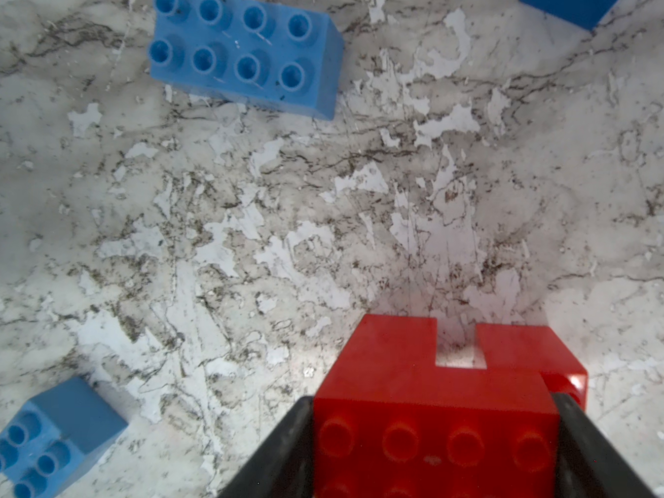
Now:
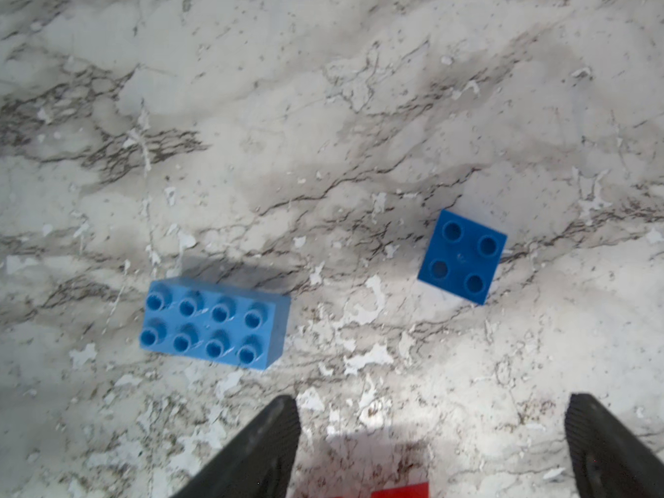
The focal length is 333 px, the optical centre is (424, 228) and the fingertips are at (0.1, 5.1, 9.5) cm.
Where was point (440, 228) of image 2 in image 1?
out of view
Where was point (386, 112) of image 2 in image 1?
out of view
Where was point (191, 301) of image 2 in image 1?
out of view
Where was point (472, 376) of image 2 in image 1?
[586, 150]
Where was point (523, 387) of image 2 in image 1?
[656, 166]
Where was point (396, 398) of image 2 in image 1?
[483, 177]
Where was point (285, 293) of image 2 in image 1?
[337, 32]
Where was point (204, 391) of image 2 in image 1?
[236, 165]
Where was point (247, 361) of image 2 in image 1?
[292, 84]
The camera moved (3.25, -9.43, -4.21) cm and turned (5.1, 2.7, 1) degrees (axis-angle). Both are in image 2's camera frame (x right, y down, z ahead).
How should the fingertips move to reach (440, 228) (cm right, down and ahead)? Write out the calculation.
Same point in image 1: out of view, so can't triangulate
Estimated depth ≈ 14.4 cm
Right of the camera = (x - centre x) · depth / focal length = (440 - 424) · 14.4 / 333 = 0.7 cm
Down from the camera = (y - centre y) · depth / focal length = (228 - 228) · 14.4 / 333 = 0.0 cm
From the fingertips = (right, down, depth) - fingertips = (0.7, 0.0, 14.4) - (0.1, 5.1, 9.5) = (0.6, -5.1, 4.9) cm
Would closing now pinch that exact spot? no
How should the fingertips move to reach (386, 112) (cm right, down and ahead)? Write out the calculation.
Same point in image 1: out of view, so can't triangulate
Estimated depth ≈ 18.4 cm
Right of the camera ≈ -2.1 cm
Down from the camera ≈ -6.0 cm
From the fingertips = (right, down, depth) - fingertips = (-2.1, -6.0, 18.4) - (0.1, 5.1, 9.5) = (-2.2, -11.1, 8.9) cm
Would closing now pinch that exact spot? no
